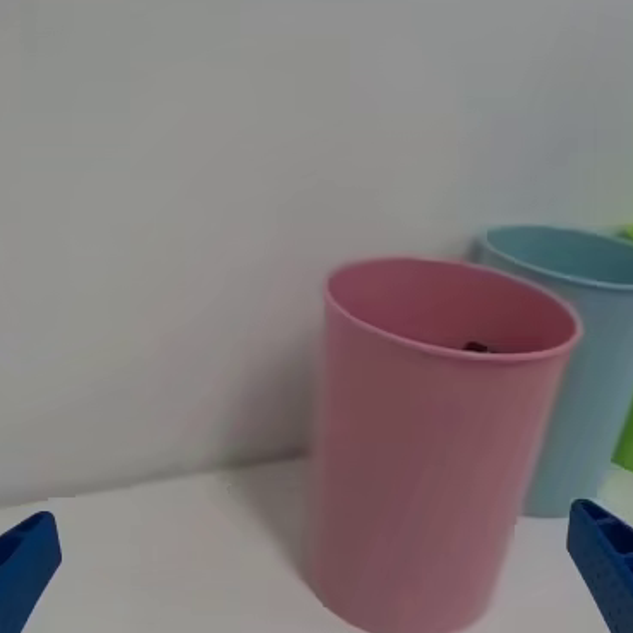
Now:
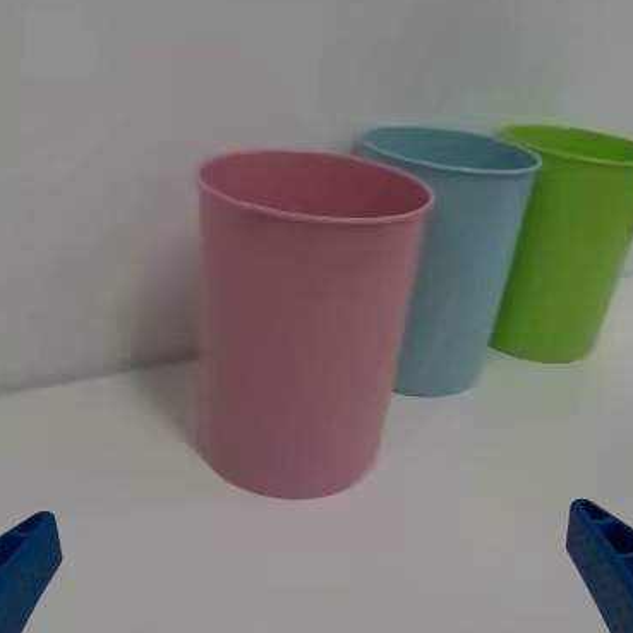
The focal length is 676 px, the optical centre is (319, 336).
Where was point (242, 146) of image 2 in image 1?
[361, 245]
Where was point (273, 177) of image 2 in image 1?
[398, 285]
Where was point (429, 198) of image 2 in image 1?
[575, 330]
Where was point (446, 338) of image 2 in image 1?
[569, 458]
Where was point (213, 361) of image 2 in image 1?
[329, 484]
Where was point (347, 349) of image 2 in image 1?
[479, 488]
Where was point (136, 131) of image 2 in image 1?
[257, 230]
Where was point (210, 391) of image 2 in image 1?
[321, 514]
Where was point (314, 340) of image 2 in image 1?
[445, 478]
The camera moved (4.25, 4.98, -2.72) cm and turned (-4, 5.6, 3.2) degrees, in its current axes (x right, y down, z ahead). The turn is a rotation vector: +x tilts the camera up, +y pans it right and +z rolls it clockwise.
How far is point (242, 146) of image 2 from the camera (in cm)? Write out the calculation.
Same point in image 1: (361, 245)
Lens distortion: small
Without the rotation = (361, 245) rotated by (4, -5.6, -3.2) degrees = (288, 196)
Shift in y = 196 - 146 = 50 px
Pixels from centre = 196 - 336 = -140 px
Depth = (focal length * move down - pixels from centre * move ahead) / shift = (676 * 4.98 - (-140) * (-2.72)) / 50 = (3366.48 - 380.8) / 50 = 2985.68 / 50 = 59.7 cm
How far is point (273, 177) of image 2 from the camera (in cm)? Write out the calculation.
Same point in image 1: (398, 285)
Lens distortion: small
Without the rotation = (398, 285) rotated by (4, -5.6, -3.2) degrees = (328, 235)
Shift in y = 235 - 177 = 58 px
Pixels from centre = 235 - 336 = -101 px
Depth = (focal length * move down - pixels from centre * move ahead) / shift = (676 * 4.98 - (-101) * (-2.72)) / 58 = (3366.48 - 274.72) / 58 = 3091.76 / 58 = 53.3 cm
